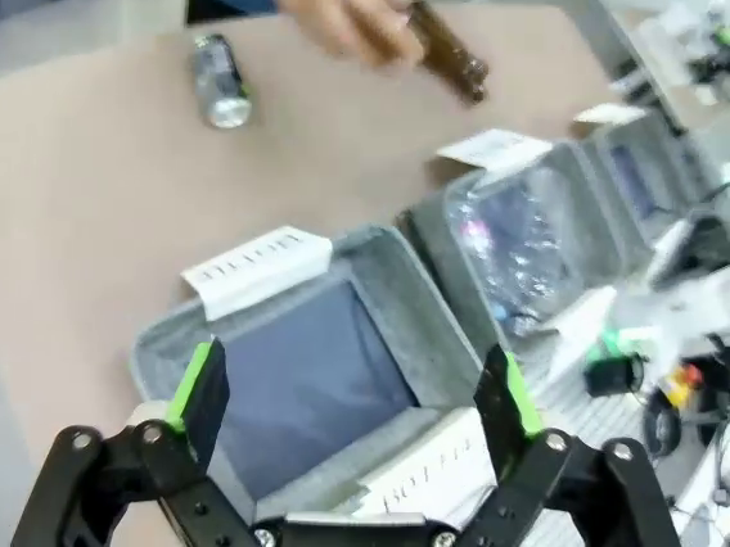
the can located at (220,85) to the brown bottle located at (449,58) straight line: 36 cm
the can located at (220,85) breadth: 5 cm
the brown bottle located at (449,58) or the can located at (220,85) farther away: the brown bottle
